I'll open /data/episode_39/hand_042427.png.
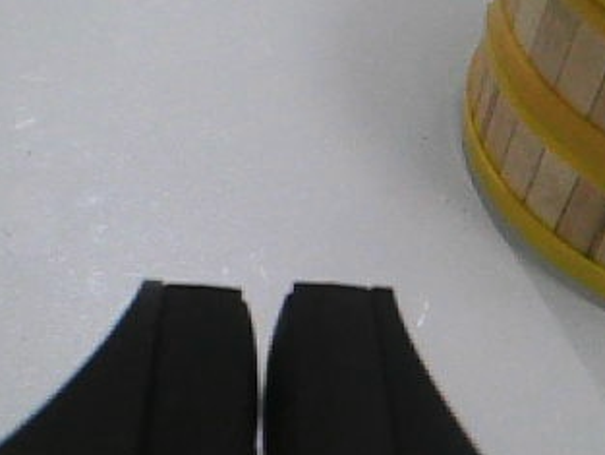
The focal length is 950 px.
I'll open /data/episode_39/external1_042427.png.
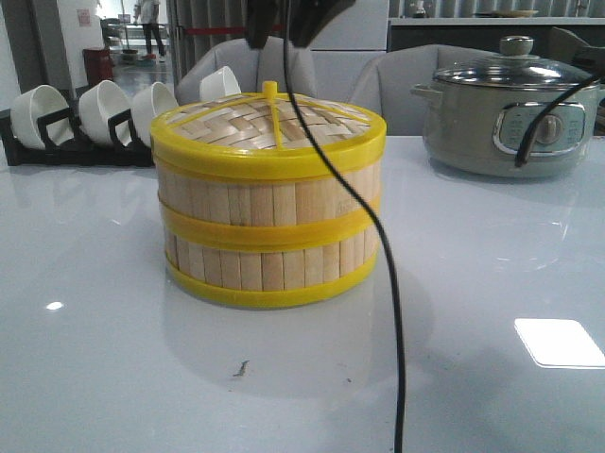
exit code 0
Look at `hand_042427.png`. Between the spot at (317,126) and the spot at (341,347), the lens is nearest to the spot at (341,347).
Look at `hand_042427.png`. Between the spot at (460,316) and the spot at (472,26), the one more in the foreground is the spot at (460,316).
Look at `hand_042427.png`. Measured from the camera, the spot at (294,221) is 16.1 inches away.
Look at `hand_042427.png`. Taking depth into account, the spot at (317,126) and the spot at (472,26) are 4.6 inches apart.
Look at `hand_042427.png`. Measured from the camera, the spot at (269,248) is 15.6 inches away.
